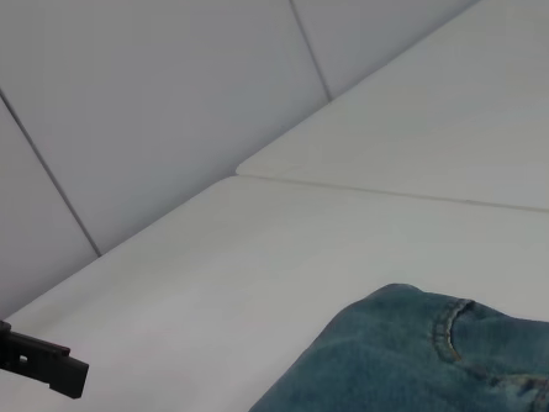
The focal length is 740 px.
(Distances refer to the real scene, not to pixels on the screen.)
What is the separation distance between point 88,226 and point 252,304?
33.0cm

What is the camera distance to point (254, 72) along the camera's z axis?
0.936m

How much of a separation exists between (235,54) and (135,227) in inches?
9.56

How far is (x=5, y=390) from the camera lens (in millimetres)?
671

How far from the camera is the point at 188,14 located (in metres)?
0.879

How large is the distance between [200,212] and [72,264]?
159mm

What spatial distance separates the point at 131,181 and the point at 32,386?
302mm

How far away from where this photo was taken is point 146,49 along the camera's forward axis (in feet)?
2.829

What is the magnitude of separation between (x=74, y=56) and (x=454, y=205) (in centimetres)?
45.7

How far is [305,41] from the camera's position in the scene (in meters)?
0.963

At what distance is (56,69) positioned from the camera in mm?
816

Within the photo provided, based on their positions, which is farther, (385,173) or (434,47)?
(434,47)

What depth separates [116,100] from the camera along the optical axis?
0.855 metres

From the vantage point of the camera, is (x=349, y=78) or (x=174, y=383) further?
(x=349, y=78)

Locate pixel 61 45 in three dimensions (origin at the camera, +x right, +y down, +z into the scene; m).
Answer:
(-0.230, -0.173, 0.815)

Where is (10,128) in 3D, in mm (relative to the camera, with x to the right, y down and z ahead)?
(-281, -82, 803)

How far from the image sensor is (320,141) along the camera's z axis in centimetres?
88.9

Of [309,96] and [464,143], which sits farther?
[309,96]

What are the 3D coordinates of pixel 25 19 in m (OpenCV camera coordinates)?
(-0.260, -0.195, 0.793)

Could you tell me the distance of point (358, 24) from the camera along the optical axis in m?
1.001

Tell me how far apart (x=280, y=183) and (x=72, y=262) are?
0.845 ft
